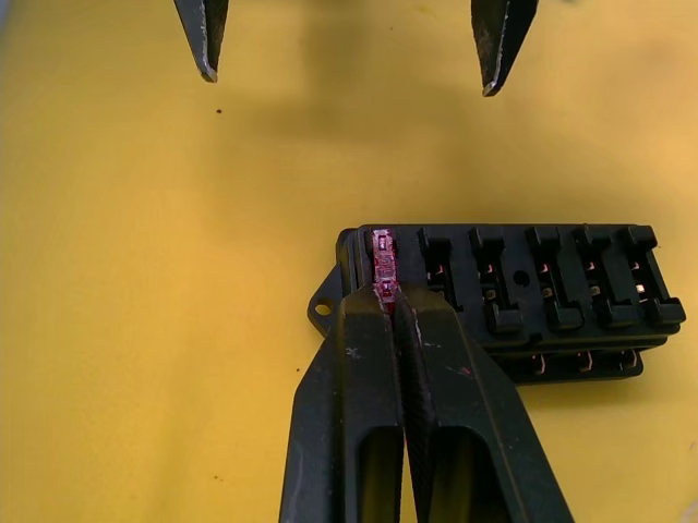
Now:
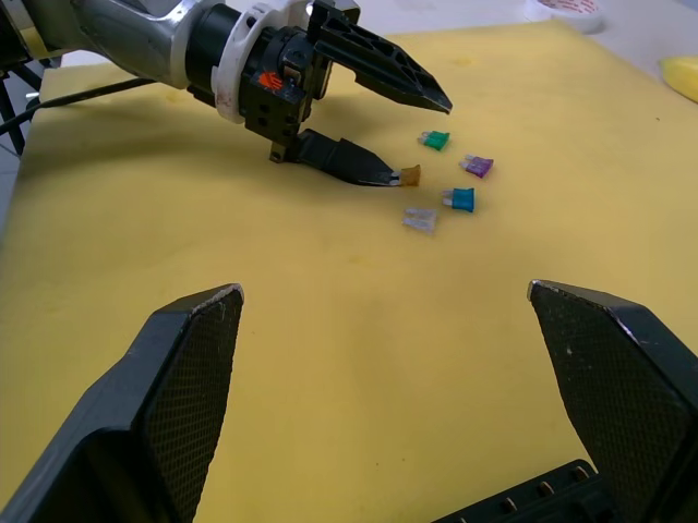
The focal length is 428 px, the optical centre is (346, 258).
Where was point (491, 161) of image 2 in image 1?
out of view
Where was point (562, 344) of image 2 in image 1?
on the gripper
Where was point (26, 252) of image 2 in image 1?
out of view
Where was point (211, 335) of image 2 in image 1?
on the gripper
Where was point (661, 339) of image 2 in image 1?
on the gripper
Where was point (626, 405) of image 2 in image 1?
on the gripper
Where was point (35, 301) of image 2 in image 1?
out of view
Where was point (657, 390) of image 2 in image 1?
on the gripper
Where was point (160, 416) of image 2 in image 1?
on the gripper
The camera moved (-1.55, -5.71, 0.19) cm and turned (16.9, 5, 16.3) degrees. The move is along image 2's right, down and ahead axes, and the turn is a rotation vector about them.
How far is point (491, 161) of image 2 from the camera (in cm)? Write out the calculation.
In image 1: out of view, so can't triangulate
Depth ≈ 28.6 cm
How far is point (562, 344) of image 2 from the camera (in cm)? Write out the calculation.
In image 1: it moves with the camera, so can't triangulate
Depth ≈ 9.1 cm
